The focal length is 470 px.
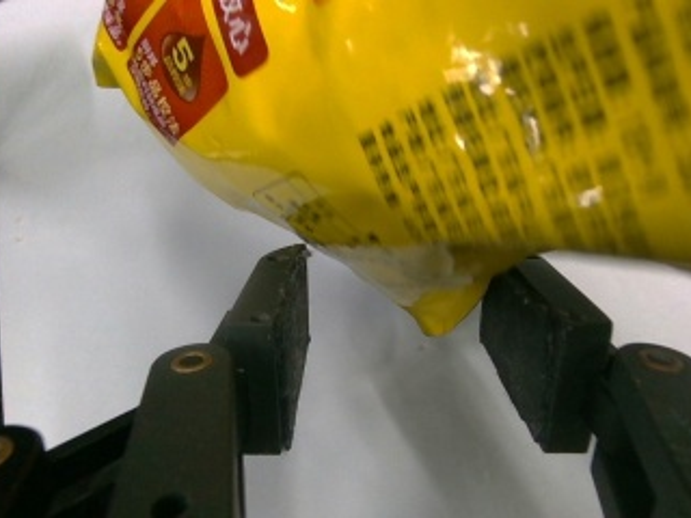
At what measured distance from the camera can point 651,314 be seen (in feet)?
0.409

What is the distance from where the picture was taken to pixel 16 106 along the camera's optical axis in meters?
0.229

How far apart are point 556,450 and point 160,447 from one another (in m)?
0.061

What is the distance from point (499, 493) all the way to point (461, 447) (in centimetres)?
1.3

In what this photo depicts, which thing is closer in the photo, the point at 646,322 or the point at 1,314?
the point at 646,322

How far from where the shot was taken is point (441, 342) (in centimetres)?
13.2

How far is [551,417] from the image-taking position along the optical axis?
0.243ft

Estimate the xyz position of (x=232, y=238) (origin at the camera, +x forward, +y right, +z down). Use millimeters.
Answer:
(165, -39, -7)

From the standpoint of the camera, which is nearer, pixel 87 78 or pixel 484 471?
pixel 484 471

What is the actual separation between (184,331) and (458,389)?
0.085 meters

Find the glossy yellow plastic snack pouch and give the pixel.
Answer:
(506, 130)

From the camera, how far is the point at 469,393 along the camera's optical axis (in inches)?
4.83

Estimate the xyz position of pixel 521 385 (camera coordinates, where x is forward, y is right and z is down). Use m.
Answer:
(0.083, 0.031, 0.023)

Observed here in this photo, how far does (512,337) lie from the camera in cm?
8.5

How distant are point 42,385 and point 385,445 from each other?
108 mm

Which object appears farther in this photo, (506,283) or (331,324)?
(331,324)

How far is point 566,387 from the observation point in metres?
0.072

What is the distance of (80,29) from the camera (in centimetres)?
25.7
